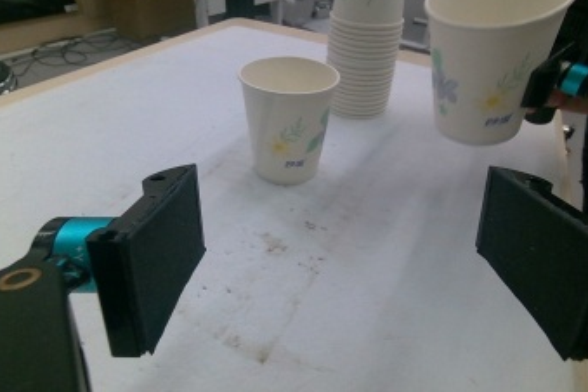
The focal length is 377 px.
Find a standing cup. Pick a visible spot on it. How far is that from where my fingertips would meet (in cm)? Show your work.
Where the fingertips would meet: at (341, 204), depth ≈ 11.2 cm
Standing cup: at (288, 113), depth ≈ 25.1 cm
Forward = object depth - fingertip depth = 25.1 - 11.2 = 13.9 cm
Right of the fingertips ≈ -2.2 cm
Down from the fingertips ≈ -5.2 cm
Straight-line distance = sqrt(forward^2 + right^2 + down^2) = sqrt(13.9^2 + (-2.2)^2 + (-5.2)^2) = 15.0 cm
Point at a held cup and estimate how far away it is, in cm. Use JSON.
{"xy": [494, 58], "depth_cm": 18.7}
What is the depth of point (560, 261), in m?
0.07
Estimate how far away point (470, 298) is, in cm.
22.0
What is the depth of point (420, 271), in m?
0.23
